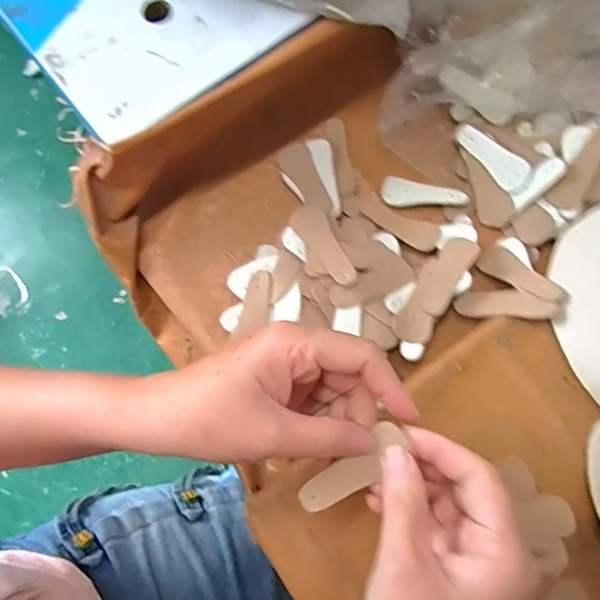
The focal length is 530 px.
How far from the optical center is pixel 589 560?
1.013 feet

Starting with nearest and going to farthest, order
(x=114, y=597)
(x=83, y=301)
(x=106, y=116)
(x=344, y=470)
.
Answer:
(x=344, y=470) → (x=106, y=116) → (x=114, y=597) → (x=83, y=301)

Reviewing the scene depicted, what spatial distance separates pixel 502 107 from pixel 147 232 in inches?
10.66

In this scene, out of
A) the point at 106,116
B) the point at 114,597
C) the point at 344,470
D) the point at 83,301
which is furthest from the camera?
the point at 83,301

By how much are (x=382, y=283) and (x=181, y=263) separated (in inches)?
5.52

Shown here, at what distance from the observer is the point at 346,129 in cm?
40.5

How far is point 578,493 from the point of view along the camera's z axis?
315mm

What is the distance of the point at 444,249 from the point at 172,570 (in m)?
0.312

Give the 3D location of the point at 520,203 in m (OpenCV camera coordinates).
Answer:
(0.154, -0.067, 0.373)

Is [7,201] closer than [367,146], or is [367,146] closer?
[367,146]

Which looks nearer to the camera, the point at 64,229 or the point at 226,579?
the point at 226,579

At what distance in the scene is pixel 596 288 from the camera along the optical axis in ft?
1.111

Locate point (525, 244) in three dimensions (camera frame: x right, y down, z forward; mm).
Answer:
(159, -39, 377)

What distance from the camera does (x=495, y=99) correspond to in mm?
387

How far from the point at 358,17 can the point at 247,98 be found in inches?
3.31

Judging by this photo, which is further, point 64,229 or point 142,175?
point 64,229

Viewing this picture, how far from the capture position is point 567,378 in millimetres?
342

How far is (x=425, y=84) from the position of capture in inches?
14.90

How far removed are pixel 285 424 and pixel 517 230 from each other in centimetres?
24.0

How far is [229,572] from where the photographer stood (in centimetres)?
41.3

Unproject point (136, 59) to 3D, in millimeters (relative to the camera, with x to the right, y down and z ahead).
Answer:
(-101, -149, 332)

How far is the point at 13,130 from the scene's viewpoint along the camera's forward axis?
3.961 ft

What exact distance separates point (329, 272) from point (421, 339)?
0.074 metres
